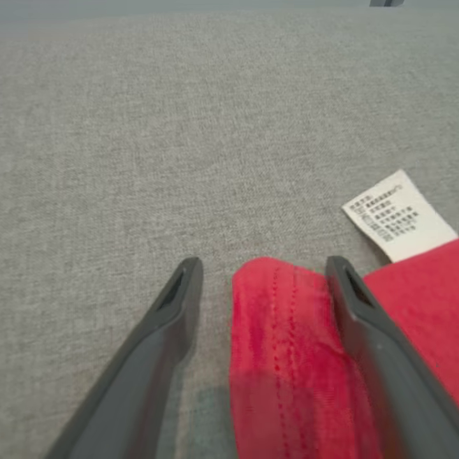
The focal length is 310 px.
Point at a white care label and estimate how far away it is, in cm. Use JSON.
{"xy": [400, 215], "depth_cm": 11.3}
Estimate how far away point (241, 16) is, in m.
0.201
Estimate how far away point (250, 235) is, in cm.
10.9
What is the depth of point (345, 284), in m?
0.089
